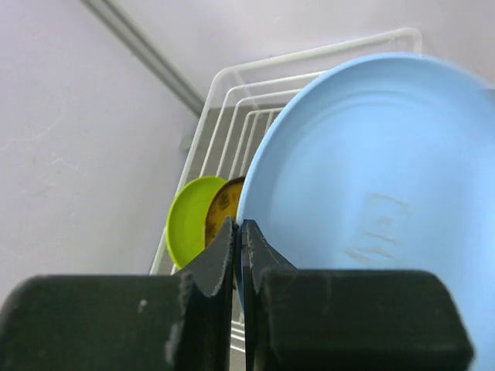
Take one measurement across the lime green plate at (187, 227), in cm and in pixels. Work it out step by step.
Actual size ~ 12.4 cm
Edge pixels: (175, 263), (203, 176)
Apparent size = sqrt((203 - 175)**2 + (263 - 176)**2) = 91 px
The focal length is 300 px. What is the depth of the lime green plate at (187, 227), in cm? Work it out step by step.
Depth = focal length * actual size / apparent size = 300 * 12.4 / 91 = 40.9 cm
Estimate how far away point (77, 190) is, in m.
0.468
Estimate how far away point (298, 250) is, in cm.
17.3
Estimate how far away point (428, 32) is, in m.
0.361
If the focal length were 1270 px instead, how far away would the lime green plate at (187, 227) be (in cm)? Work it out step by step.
Depth = focal length * actual size / apparent size = 1270 * 12.4 / 91 = 173.1 cm
